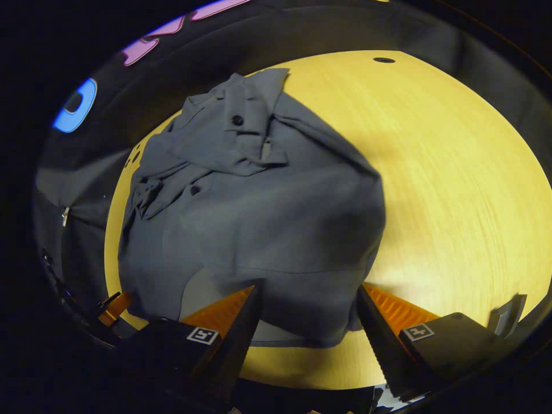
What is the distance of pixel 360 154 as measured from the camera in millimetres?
165

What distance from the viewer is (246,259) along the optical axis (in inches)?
6.86

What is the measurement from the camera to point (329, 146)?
187 mm

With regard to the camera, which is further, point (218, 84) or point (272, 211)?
point (218, 84)

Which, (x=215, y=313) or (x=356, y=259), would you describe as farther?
(x=356, y=259)

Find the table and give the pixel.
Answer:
(463, 183)

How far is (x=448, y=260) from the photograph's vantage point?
0.332 ft

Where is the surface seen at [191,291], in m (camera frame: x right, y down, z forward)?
(-0.112, 0.117, 0.193)

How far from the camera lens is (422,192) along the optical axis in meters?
0.135

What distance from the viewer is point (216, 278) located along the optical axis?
18.3 centimetres

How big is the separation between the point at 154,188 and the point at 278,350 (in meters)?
0.341

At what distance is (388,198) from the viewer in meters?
0.149

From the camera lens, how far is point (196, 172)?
0.852 feet

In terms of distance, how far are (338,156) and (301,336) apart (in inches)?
8.12

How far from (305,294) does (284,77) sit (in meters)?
0.421

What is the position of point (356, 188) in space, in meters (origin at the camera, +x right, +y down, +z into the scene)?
(0.073, -0.020, 0.158)

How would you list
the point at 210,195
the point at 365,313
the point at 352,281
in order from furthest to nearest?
the point at 210,195 > the point at 352,281 > the point at 365,313

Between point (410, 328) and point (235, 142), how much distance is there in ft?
0.859
